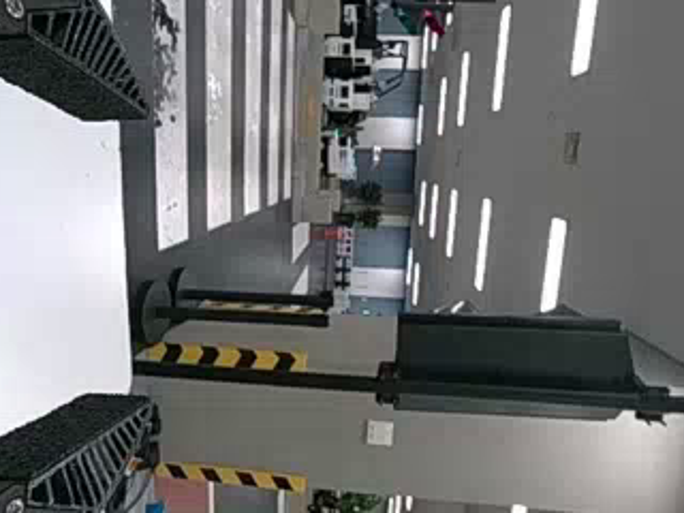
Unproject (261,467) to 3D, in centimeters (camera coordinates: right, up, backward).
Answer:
(-40.5, -106.3, -232.2)

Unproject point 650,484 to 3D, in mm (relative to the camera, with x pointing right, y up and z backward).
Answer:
(1467, -1084, -2253)

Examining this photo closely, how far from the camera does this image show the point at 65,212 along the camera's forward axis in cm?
43.9

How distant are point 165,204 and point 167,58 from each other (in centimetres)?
73.7

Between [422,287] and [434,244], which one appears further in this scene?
[422,287]

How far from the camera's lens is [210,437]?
2313mm

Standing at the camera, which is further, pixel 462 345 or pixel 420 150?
pixel 420 150

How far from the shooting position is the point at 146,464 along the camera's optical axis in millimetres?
2110

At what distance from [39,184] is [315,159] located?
22.489 feet

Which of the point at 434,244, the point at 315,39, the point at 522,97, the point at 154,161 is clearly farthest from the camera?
the point at 434,244

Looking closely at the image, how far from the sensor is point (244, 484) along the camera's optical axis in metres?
2.340

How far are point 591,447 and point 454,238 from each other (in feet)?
20.241

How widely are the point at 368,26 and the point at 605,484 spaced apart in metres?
9.139

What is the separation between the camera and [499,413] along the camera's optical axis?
1612 millimetres

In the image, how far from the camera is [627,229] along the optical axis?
2968 mm

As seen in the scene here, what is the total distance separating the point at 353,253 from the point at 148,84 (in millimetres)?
12195

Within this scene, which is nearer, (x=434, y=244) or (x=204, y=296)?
(x=204, y=296)

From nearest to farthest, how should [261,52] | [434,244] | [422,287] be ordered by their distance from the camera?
1. [261,52]
2. [434,244]
3. [422,287]

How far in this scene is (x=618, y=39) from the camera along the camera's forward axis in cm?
320.1

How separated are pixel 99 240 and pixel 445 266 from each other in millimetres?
8708

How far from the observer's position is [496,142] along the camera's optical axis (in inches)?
236.56

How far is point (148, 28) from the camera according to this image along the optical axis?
2.090 m

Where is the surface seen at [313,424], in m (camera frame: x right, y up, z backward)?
(-0.144, -0.827, -2.283)
